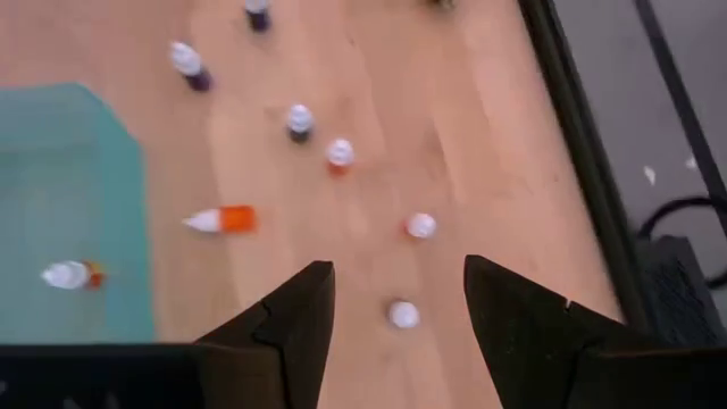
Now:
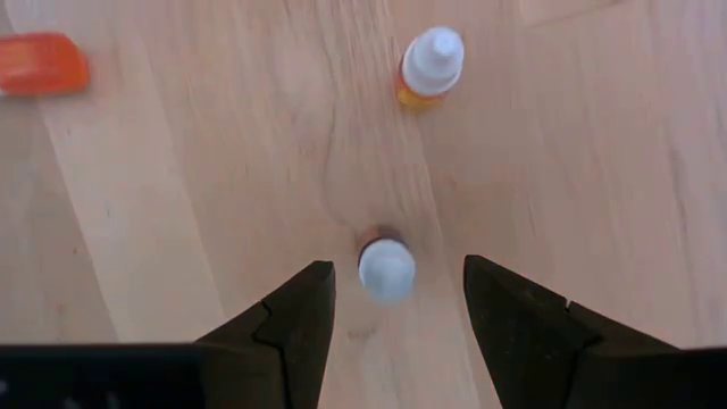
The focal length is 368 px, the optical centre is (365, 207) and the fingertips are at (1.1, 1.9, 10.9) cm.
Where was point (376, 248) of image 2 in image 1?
[397, 306]
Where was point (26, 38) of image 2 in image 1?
[236, 207]
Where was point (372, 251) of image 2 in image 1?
[394, 307]
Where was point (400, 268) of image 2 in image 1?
[410, 313]
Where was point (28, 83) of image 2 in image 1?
[230, 227]
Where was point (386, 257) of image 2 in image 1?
[402, 310]
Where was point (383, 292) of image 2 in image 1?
[403, 324]
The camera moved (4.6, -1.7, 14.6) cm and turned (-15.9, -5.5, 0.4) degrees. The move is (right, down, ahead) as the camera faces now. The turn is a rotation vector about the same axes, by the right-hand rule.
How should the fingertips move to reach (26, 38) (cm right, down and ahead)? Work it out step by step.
In image 1: (236, 207)
Lens distortion: small
With the camera's turn undone = (236, 207) rotated by (15.9, 5.5, -0.4) degrees = (270, 104)
Parallax in x = 270 − 26 = 244 px
Pixels from centre = 270 − 365 = -95 px
Depth = (focal length × move right − pixels from centre × move ahead) ÷ parallax = (368 × 4.6 − (-95) × 14.6) ÷ 244 = (1692.8 − (-1387)) ÷ 244 = 3079.8 ÷ 244 = 12.6 cm
Right of the camera = (x − centre x) × depth ÷ focal length = (26 − 365) × 12.6 ÷ 368 = -11.6 cm
Down from the camera = (y − centre y) × depth ÷ focal length = (38 − 207) × 12.6 ÷ 368 = -5.8 cm
Offset = (right, down, depth) − fingertips = (-11.6, -5.8, 12.6) − (1.1, 1.9, 10.9) = (-12.7, -7.7, 1.7) cm
Between the fingers? no
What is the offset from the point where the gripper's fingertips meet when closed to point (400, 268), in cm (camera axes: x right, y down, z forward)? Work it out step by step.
In image 1: (410, 313)
Lens distortion: small
With the camera's turn undone = (410, 313) rotated by (15.9, 5.5, -0.4) degrees = (444, 208)
Parallax in y = 208 − 268 = -60 px
Pixels from centre = 208 − 207 = 1 px
Depth = (focal length × move down − pixels from centre × move ahead) ÷ parallax = (368 × (-1.7) − 1 × 14.6) ÷ (-60) = (-625.6 − 14.6) ÷ (-60) = -640.2 ÷ (-60) = 10.7 cm
Right of the camera = (x − centre x) × depth ÷ focal length = (400 − 365) × 10.7 ÷ 368 = 1.0 cm
Down from the camera = (y − centre y) × depth ÷ focal length = (268 − 207) × 10.7 ÷ 368 = 1.8 cm
Offset = (right, down, depth) − fingertips = (1.0, 1.8, 10.7) − (1.1, 1.9, 10.9) = (-0.1, -0.1, -0.2) cm
Between the fingers? yes
